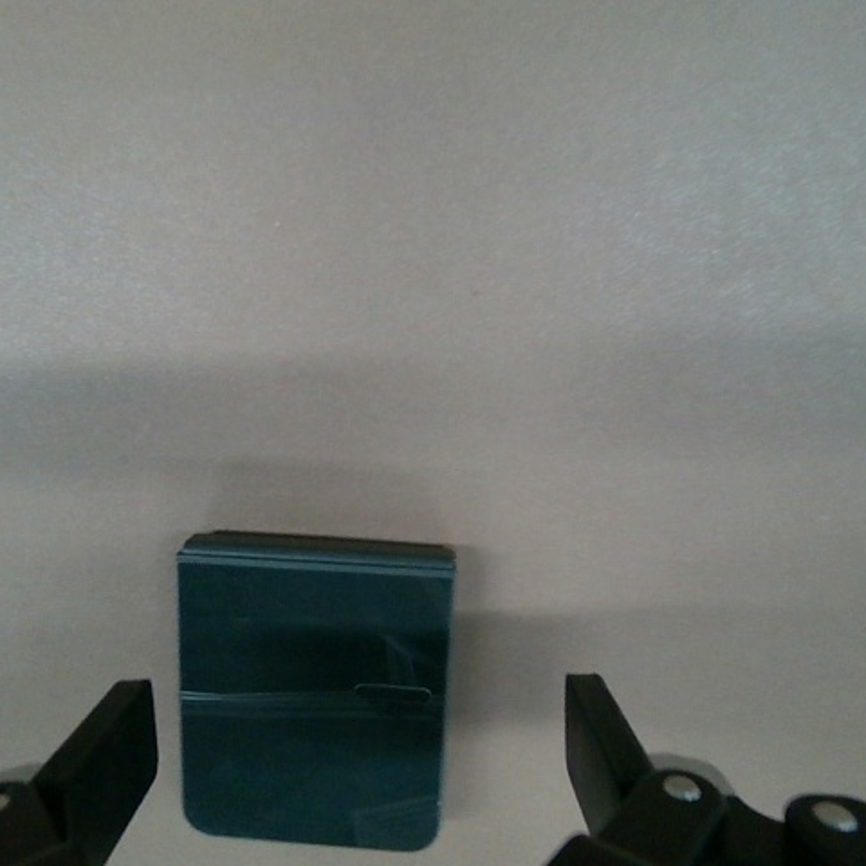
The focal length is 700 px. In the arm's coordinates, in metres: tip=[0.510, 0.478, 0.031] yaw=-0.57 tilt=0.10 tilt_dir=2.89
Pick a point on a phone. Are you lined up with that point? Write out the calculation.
Phone: at (314, 693)
Where the gripper would land: (368, 664)
Gap right in the image ≈ -0.013 m
Gap up in the image ≈ -0.009 m
Image right, in the arm's axes = (cos(yaw), sin(yaw)) = (cos(-0.57), sin(-0.57)) = (0.842, -0.540)
Image up, in the arm's axes = (-sin(yaw), cos(yaw)) = (0.540, 0.842)
Move = gap right × image right + gap up × image up = -0.013 × (0.842, -0.540) + (-0.009) × (0.540, 0.842) = (-0.016, -0.001) m
New position = tip + move = (0.510, 0.478) + (-0.016, -0.001) = (0.494, 0.477) m
Distance to move = √((-0.016)² + (-0.001)²) = 0.016 m
Lined up (within 0.02 m)? 0.016 < 0.02, so yes
